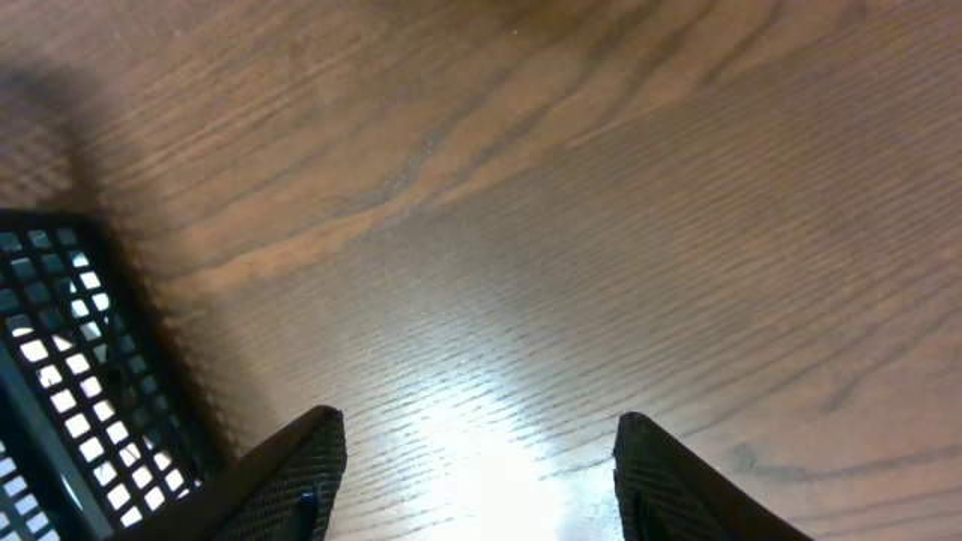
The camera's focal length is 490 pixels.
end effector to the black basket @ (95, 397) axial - 10.5 cm
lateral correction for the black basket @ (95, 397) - left
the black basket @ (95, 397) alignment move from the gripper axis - 17.7 cm to the left / 7.6 cm down
